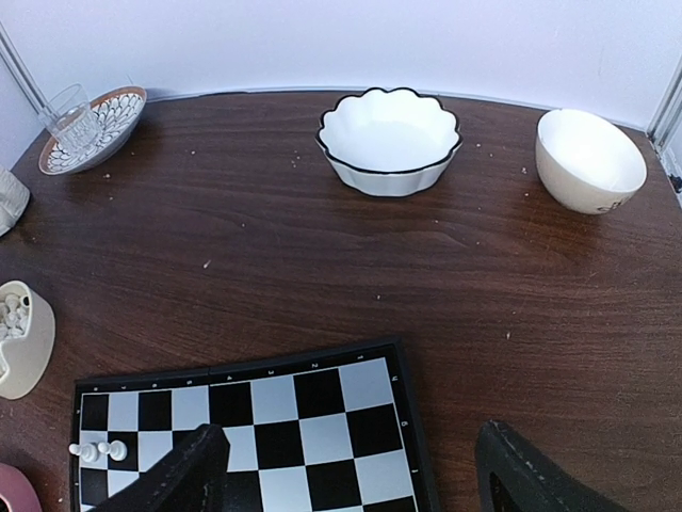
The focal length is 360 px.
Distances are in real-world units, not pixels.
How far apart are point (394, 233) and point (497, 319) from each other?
4.56 inches

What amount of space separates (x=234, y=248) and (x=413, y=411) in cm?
21.1

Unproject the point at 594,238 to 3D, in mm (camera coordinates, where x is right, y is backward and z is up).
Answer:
(240, -294, 15)

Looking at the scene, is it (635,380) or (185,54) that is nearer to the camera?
(635,380)

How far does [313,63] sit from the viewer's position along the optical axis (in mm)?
462

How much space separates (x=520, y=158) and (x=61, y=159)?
0.658 meters

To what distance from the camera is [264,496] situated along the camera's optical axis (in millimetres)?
192

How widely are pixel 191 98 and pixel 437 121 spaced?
386 millimetres

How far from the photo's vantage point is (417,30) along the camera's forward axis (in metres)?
0.393

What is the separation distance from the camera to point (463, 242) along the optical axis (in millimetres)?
305

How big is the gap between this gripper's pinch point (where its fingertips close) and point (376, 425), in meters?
0.136

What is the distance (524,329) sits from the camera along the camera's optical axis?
0.255m

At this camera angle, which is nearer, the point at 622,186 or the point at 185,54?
the point at 622,186

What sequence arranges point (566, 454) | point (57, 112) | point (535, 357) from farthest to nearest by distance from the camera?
point (57, 112) → point (535, 357) → point (566, 454)

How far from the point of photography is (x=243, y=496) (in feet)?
0.632

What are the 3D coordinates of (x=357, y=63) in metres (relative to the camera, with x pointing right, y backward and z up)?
(0.015, -0.450, 0.261)

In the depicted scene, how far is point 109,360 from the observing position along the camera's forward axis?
27.0cm

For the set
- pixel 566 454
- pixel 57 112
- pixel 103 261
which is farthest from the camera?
pixel 57 112

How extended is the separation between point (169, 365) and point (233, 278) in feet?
0.309

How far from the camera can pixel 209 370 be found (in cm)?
24.6

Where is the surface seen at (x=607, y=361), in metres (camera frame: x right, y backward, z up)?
(0.210, -0.230, -0.086)

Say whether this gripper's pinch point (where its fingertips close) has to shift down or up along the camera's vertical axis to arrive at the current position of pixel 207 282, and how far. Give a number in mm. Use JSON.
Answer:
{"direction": "up", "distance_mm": 29}

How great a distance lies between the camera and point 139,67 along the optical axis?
0.497m

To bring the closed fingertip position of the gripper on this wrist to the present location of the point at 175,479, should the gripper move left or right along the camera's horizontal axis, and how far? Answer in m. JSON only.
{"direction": "left", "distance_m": 0.039}

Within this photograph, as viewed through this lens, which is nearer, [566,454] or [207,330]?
[566,454]

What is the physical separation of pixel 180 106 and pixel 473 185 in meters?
0.443

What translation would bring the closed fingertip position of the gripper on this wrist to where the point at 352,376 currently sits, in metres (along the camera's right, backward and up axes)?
(0.002, -0.143, -0.028)
